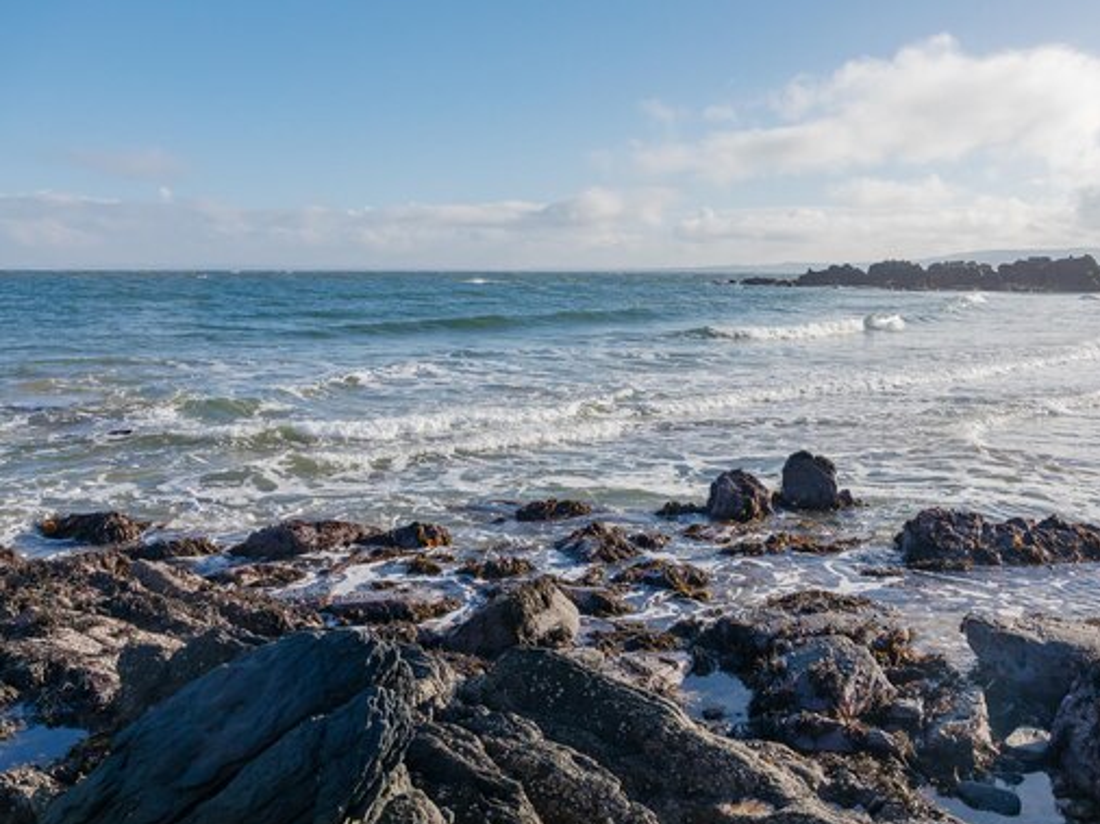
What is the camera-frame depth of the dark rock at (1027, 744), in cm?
578.9
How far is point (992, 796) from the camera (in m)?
5.240
